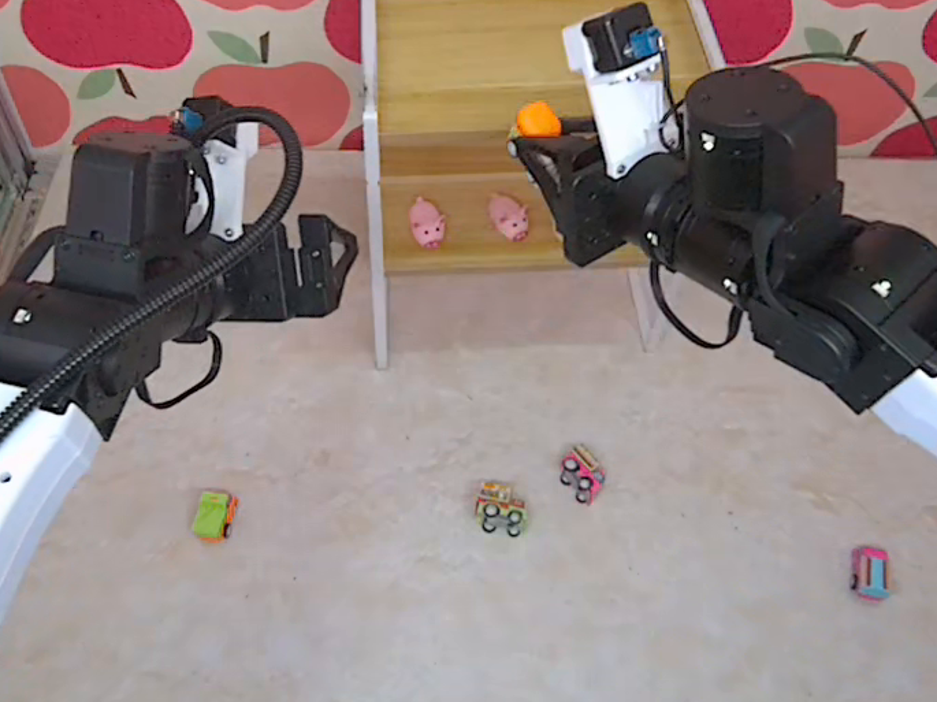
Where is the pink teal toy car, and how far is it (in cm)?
(873, 576), 87.5 cm
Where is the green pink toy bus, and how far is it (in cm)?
(497, 509), 91.5 cm
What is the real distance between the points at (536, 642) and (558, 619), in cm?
3.0
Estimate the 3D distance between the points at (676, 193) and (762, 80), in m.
0.085
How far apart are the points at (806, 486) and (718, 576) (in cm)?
13.1
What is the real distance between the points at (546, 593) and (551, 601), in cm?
0.8
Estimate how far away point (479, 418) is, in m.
1.012
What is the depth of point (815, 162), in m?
0.480
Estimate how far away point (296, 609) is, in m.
0.891
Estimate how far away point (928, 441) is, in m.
0.481
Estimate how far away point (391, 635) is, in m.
0.881
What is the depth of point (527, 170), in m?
0.665
